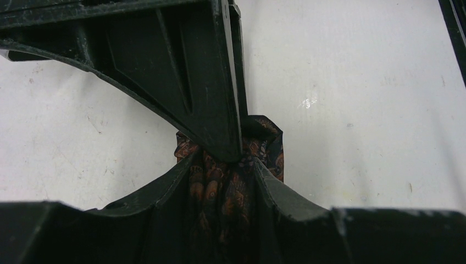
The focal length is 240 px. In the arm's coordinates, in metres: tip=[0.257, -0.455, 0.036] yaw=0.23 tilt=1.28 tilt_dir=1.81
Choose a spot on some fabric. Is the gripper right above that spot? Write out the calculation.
Fabric: at (220, 221)
Spot straight below the gripper: (223, 161)
Offset right in the picture ≈ 0.000 m
Offset up in the picture ≈ -0.035 m
Picture right, in the arm's axes = (cos(yaw), sin(yaw)) = (cos(0.23), sin(0.23)) = (0.974, 0.228)
Picture up, in the arm's axes = (-sin(yaw), cos(yaw)) = (-0.228, 0.974)
Move = offset right · picture right + offset up · picture up = 0.000 · (0.974, 0.228) + (-0.035) · (-0.228, 0.974) = (0.008, -0.034) m
New position = tip + move = (0.257, -0.455) + (0.008, -0.034) = (0.265, -0.489) m
Distance to move = √(0.008² + (-0.034)²) = 0.035 m
Lined up (within 0.02 m)? 0.035 ≥ 0.02, so no
